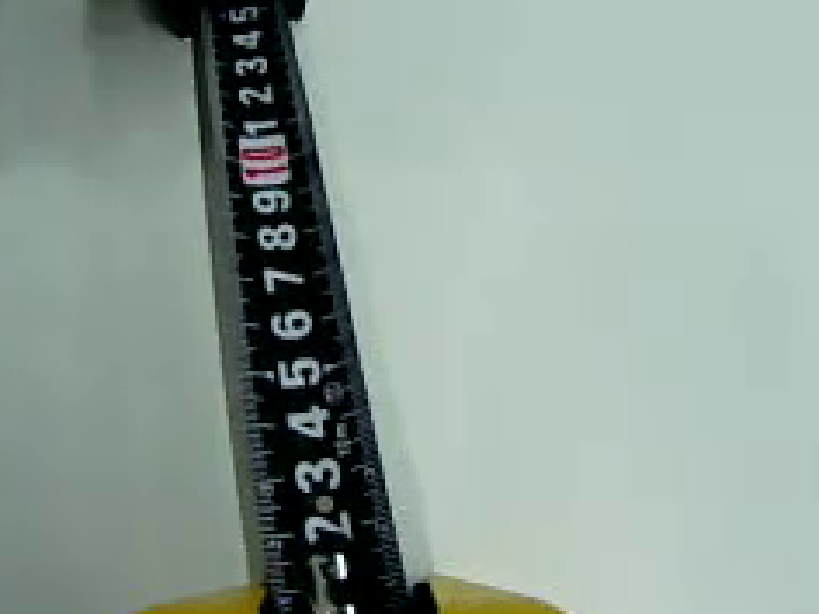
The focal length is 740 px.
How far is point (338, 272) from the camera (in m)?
0.14
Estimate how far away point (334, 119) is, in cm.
17.5
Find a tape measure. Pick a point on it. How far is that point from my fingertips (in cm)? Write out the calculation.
Where the fingertips would meet: at (344, 577), depth: about 12.5 cm
Tape measure: at (307, 445), depth: about 12.3 cm
Forward = object depth - fingertip depth = 12.3 - 12.5 = -0.2 cm
Right of the fingertips: about -0.7 cm
Down from the fingertips: about -2.7 cm
Distance = sqrt(forward^2 + right^2 + down^2) = sqrt((-0.2)^2 + (-0.7)^2 + (-2.7)^2) = 2.8 cm
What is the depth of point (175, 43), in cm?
19.1
